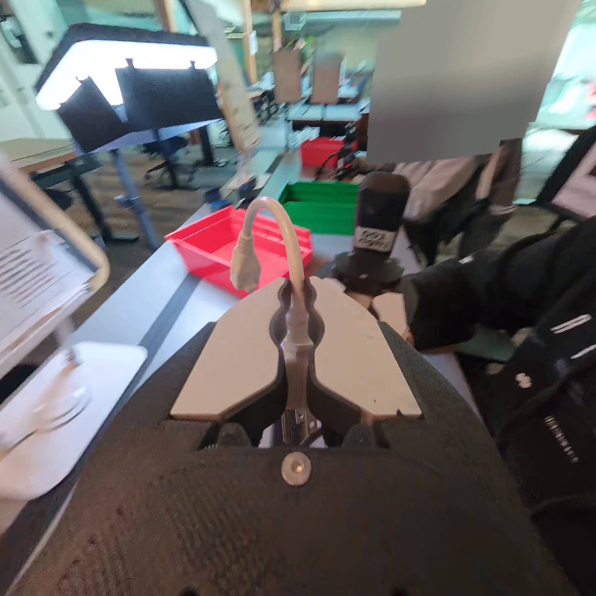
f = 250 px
(1) So how far is point column 36, row 236 from point column 273, row 295 in inches?
Solution: 16
(2) Tell me how far into the scene point column 273, row 295 sits, measured from the camera. (in inches)
Solution: 4
(3) closer to camera: point column 212, row 239 or point column 36, row 236?
Solution: point column 36, row 236
